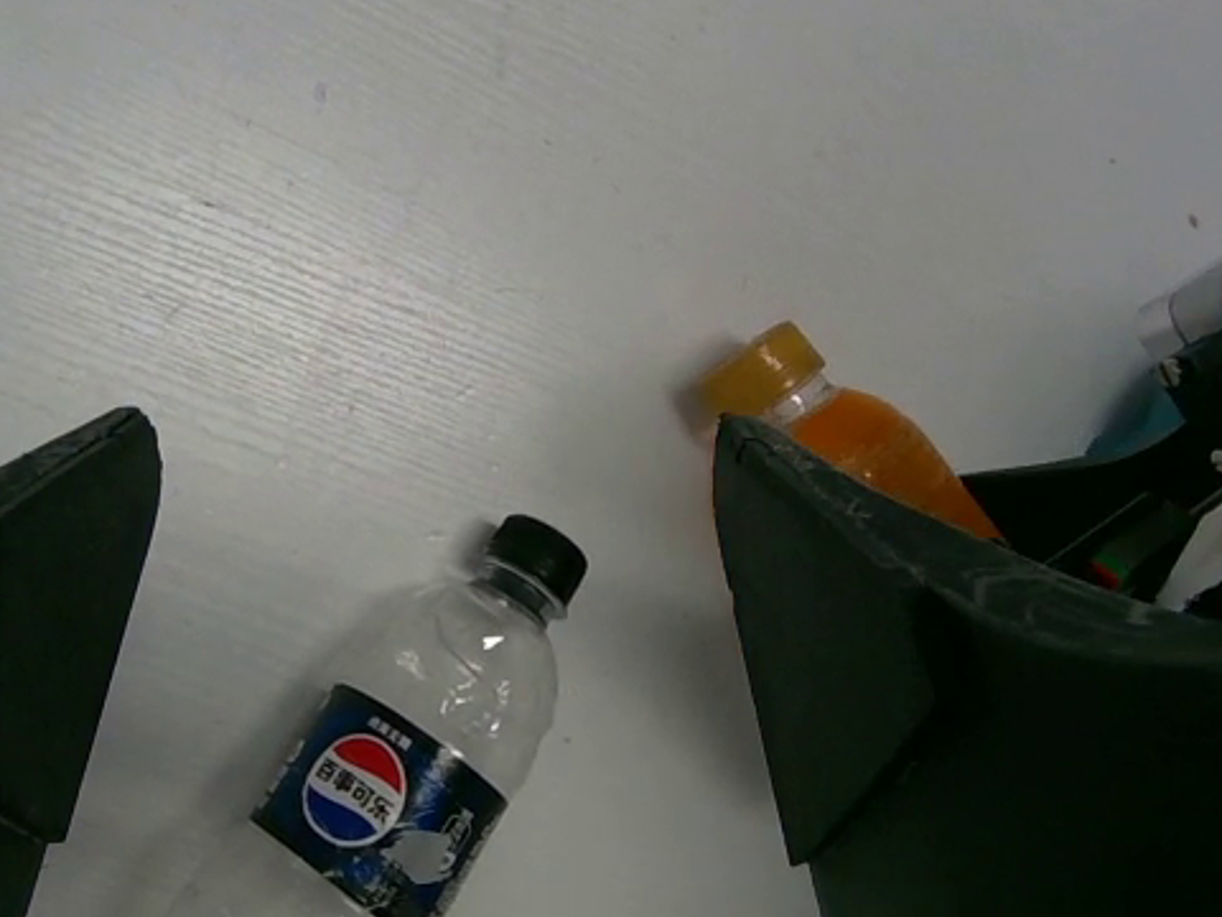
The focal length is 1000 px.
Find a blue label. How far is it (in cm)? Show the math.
Pixel: (380, 808)
Edge pixels: (293, 756), (467, 866)
Span in the image = sqrt((467 - 293)^2 + (866 - 756)^2) = 206 px
Physical span ≈ 5.2 cm
Distance from the camera = focal length * physical span / span in the image = 1000 * 5.2 / 206 = 25.2 cm
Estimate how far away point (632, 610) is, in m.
0.334
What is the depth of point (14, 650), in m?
0.104
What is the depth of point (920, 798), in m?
0.080
